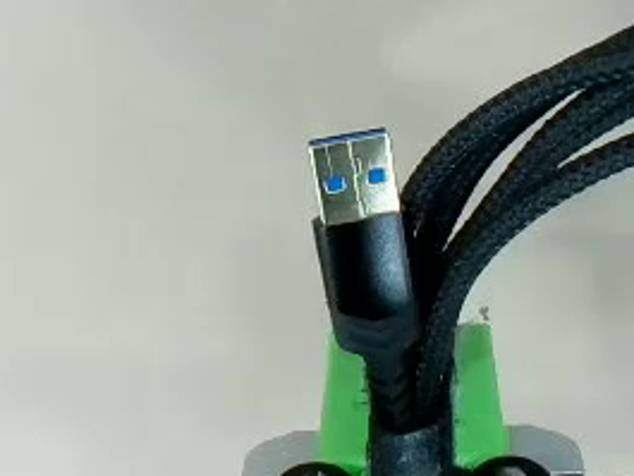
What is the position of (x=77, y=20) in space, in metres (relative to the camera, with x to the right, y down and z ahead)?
(-0.058, -0.051, 0.198)

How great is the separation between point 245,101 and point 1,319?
10.7 centimetres

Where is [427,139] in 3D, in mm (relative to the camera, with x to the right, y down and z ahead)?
(25, -22, 196)

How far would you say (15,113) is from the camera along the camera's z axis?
213 millimetres

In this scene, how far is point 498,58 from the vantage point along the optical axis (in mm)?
184

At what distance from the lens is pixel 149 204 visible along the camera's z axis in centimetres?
21.8

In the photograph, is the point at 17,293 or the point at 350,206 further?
the point at 17,293

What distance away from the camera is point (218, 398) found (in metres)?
0.24

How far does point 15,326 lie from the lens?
0.25 metres

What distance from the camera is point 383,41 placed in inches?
7.38

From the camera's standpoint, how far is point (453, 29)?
18.3 cm

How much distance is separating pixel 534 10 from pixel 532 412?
11.0 cm

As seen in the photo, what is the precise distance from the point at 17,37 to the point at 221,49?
5.4 cm

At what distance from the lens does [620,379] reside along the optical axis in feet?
0.72

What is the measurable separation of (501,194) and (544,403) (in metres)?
0.11

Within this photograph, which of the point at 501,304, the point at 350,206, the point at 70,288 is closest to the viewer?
the point at 350,206

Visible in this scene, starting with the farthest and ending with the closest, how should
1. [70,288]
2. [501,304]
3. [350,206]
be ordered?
[70,288], [501,304], [350,206]

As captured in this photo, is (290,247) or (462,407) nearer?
(462,407)

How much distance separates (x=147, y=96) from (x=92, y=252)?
0.161 ft

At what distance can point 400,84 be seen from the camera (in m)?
0.19

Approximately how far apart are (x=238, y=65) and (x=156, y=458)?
5.13 inches

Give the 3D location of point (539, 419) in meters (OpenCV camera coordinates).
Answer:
(0.060, 0.051, 0.229)
